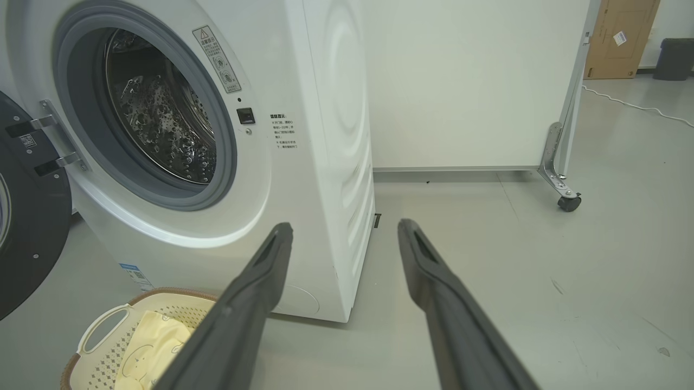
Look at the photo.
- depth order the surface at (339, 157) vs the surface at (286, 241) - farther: The surface at (339, 157).
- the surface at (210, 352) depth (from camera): 61 mm.
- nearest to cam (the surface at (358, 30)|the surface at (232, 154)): The surface at (232, 154).
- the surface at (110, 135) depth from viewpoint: 492 mm.
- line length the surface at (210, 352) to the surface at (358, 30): 598 mm.
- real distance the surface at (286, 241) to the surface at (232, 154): 361 mm.
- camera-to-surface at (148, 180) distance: 523 mm.
